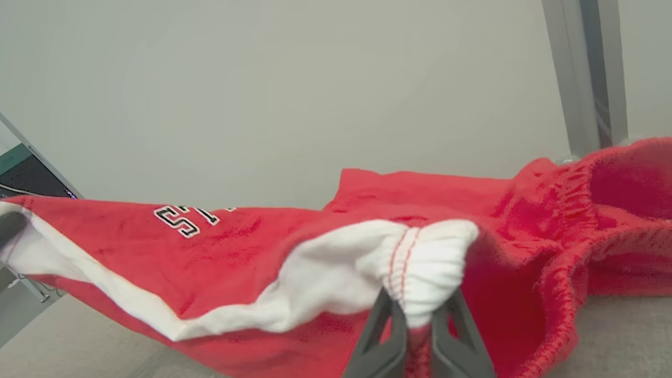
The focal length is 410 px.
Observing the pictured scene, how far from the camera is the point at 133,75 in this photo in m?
0.735

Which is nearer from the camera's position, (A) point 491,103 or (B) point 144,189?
(A) point 491,103

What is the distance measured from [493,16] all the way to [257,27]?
11.79 inches

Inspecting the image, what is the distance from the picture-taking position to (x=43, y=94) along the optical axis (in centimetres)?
85.5

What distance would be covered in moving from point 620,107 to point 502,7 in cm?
17.7

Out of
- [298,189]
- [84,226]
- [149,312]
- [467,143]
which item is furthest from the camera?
[298,189]

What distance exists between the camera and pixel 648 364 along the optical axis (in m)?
0.125

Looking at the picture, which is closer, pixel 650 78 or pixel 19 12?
pixel 650 78

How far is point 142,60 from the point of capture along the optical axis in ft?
2.322

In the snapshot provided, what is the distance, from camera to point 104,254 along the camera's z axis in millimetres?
238

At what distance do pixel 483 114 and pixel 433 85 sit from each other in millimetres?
72

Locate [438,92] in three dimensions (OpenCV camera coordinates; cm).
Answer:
(12.8, -12.1, 52.3)

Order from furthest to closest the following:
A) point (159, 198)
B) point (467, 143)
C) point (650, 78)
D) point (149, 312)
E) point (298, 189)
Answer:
point (159, 198) > point (298, 189) > point (467, 143) > point (650, 78) > point (149, 312)

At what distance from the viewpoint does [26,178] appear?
60.02 inches

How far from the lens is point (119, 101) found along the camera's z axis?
784 millimetres

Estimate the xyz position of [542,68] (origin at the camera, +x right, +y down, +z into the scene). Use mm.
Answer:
(229, -137, 451)

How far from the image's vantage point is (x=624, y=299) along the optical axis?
154 mm

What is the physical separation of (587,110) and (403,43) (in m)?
0.231

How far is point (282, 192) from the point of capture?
750mm

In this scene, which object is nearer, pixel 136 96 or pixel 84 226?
pixel 84 226

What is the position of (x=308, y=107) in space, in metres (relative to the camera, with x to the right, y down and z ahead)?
(-0.037, -0.114, 0.624)

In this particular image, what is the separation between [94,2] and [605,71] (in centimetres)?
68.7

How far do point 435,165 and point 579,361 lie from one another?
45.9cm
